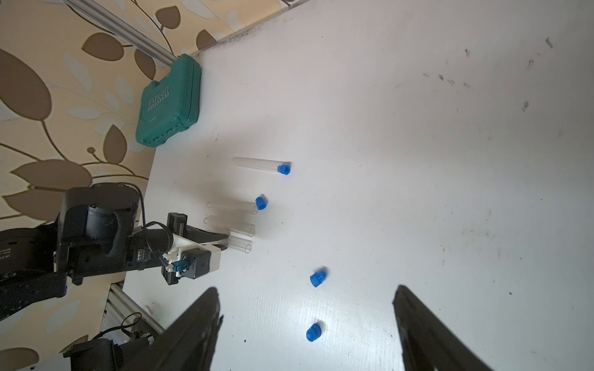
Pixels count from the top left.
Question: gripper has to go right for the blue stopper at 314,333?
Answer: yes

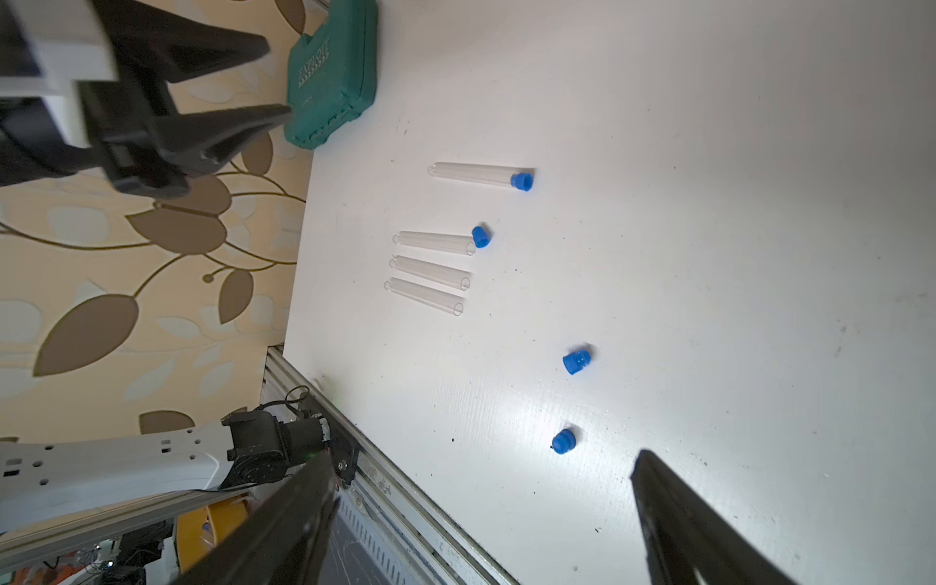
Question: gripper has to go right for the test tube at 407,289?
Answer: no

